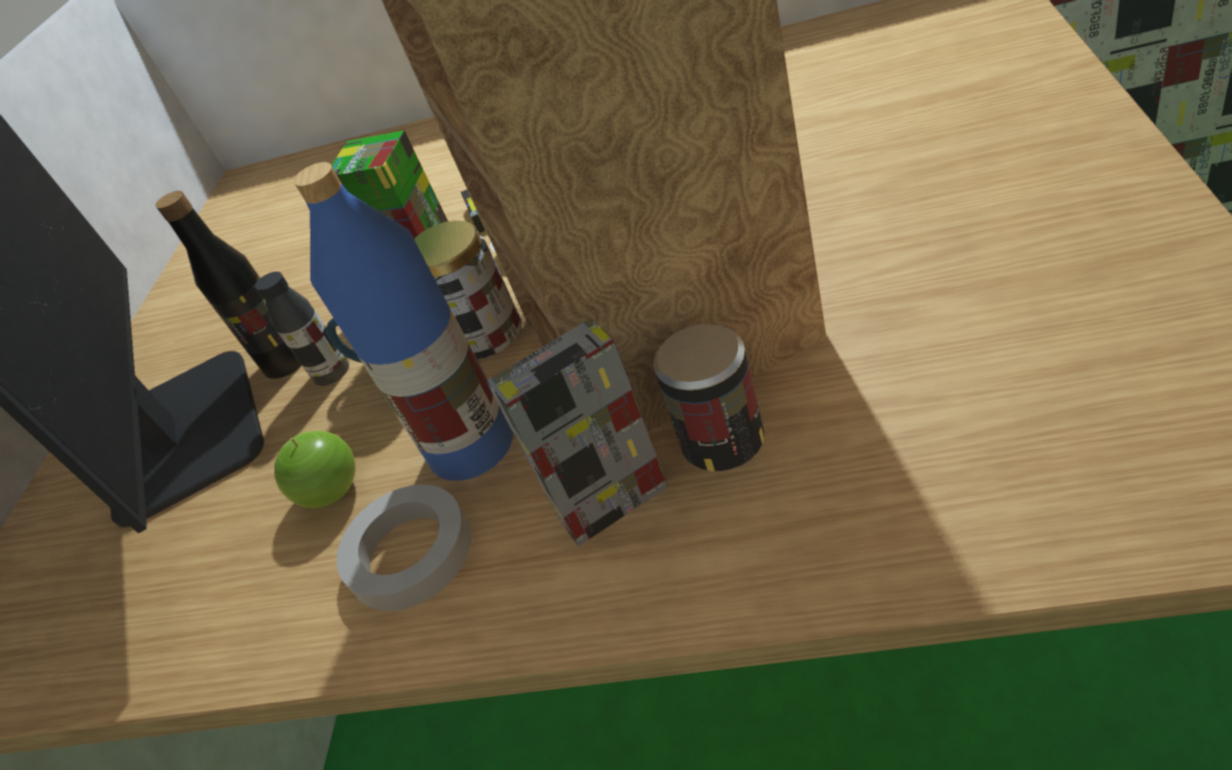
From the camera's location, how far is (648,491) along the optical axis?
75.1cm

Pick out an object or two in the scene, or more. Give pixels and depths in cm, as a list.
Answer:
- bottle (401,328): 71.2 cm
- monitor (93,365): 84.4 cm

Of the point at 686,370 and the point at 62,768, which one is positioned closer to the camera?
the point at 686,370

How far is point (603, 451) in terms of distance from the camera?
2.294ft

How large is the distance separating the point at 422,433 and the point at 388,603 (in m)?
0.149

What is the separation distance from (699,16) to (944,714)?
1.060 metres

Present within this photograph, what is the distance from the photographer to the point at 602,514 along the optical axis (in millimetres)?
737

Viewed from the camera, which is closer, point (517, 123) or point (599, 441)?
point (517, 123)

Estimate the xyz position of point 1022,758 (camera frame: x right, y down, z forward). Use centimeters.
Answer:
(54.8, 50.4, 119.8)

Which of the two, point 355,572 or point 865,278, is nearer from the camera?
point 355,572

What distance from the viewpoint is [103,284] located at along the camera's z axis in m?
1.001

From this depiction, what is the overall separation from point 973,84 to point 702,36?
23.81 inches

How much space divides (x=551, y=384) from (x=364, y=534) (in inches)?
10.60

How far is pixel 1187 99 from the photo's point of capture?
162.1 cm

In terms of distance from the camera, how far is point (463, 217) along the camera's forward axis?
3.877 feet

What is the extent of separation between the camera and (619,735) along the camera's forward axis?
137.4cm

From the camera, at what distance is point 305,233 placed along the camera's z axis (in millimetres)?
1271

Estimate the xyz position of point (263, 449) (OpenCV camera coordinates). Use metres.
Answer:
(-0.377, 0.069, 0.949)
